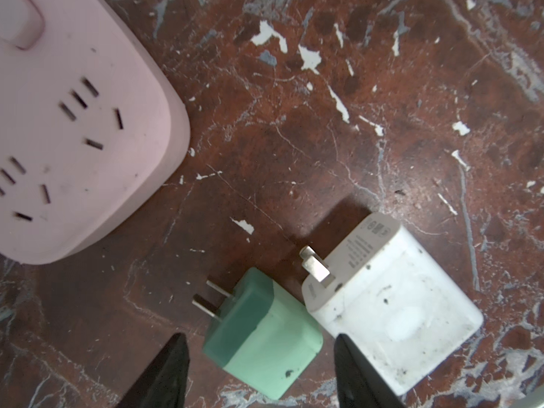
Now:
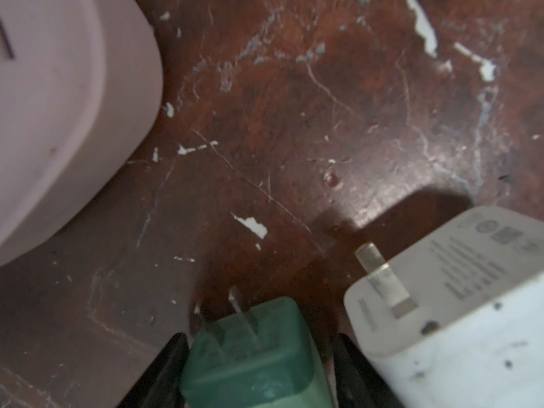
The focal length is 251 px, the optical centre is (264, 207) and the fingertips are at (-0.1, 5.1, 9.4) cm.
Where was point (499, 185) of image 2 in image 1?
[396, 196]
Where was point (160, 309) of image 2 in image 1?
[177, 289]
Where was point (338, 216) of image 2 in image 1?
[299, 218]
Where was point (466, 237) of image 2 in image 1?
[362, 233]
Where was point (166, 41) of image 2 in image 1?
[192, 112]
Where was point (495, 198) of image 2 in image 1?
[394, 204]
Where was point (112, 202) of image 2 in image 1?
[150, 211]
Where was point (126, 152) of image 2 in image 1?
[165, 178]
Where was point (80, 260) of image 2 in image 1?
[122, 253]
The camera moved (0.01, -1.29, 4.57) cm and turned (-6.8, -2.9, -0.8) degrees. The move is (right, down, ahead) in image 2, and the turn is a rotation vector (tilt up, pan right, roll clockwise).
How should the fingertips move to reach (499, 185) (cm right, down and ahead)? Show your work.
Match in image 1: (396, 196)
Lens distortion: small
With the camera's turn undone = (396, 196) rotated by (6.8, 2.9, 0.8) degrees = (415, 167)
Parallax in x = 415 − 499 = -84 px
Pixels from centre = 415 − 264 = 151 px
Depth = (focal length × move right − pixels from centre × move ahead) ÷ parallax = (251 × 0.01 − 151 × 4.57) ÷ (-84) = (2.51 − 690.07) ÷ (-84) = -687.56 ÷ (-84) = 8.2 cm
Right of the camera = (x − centre x) × depth ÷ focal length = (499 − 264) × 8.2 ÷ 251 = 7.7 cm
Down from the camera = (y − centre y) × depth ÷ focal length = (185 − 207) × 8.2 ÷ 251 = -0.7 cm
From the fingertips = (right, down, depth) − fingertips = (7.7, -0.7, 8.2) − (-0.1, 5.1, 9.4) = (7.8, -5.8, -1.2) cm
Is that point where the fingertips would close? no
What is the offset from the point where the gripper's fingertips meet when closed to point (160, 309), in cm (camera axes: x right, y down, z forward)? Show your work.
Match in image 1: (177, 289)
Lens distortion: small
With the camera's turn undone = (177, 289) rotated by (6.8, 2.9, 0.8) degrees = (193, 255)
Parallax in y = 255 − 309 = -54 px
Pixels from centre = 255 − 207 = 48 px
Depth = (focal length × move down − pixels from centre × move ahead) ÷ parallax = (251 × (-1.29) − 48 × 4.57) ÷ (-54) = (-323.79 − 219.36) ÷ (-54) = -543.15 ÷ (-54) = 10.1 cm
Right of the camera ≈ -4.2 cm
Down from the camera ≈ 3.9 cm
From the fingertips = (right, down, depth) − fingertips = (-4.2, 3.9, 10.1) − (-0.1, 5.1, 9.4) = (-4.1, -1.2, 0.7) cm
Is that point where the fingertips would close? maybe
